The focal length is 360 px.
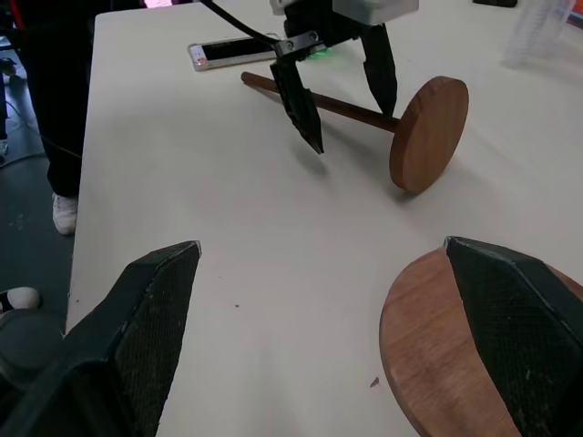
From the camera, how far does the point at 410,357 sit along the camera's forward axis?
18.7 cm

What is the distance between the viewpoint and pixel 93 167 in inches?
13.08

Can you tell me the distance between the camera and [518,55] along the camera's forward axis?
18.55 inches

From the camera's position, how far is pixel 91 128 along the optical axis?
37.7 cm

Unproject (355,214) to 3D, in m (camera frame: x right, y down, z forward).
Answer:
(0.056, -0.003, 0.288)

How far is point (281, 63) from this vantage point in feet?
0.901

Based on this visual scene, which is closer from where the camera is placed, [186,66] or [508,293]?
[508,293]

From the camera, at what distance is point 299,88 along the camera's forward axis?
279 millimetres

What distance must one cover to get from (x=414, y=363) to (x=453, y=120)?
0.590 ft

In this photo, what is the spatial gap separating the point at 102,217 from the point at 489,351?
287 mm

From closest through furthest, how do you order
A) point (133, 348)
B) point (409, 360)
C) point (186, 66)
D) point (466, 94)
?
1. point (133, 348)
2. point (409, 360)
3. point (466, 94)
4. point (186, 66)

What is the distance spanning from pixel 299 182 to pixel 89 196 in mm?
179

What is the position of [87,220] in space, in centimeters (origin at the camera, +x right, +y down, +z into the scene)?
(-15.8, 0.2, 28.7)

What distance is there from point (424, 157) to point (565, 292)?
214 millimetres

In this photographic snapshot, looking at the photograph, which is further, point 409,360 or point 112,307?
point 409,360

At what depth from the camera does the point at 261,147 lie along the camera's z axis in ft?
1.147

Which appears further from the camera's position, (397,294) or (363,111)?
(363,111)

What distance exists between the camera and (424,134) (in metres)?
0.252

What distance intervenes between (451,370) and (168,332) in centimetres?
16.3

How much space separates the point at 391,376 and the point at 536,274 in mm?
132

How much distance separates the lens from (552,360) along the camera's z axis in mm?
61

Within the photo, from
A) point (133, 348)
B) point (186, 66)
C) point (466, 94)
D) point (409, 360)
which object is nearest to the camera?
point (133, 348)

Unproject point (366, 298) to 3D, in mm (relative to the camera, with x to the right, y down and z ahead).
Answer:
(53, 53, 235)
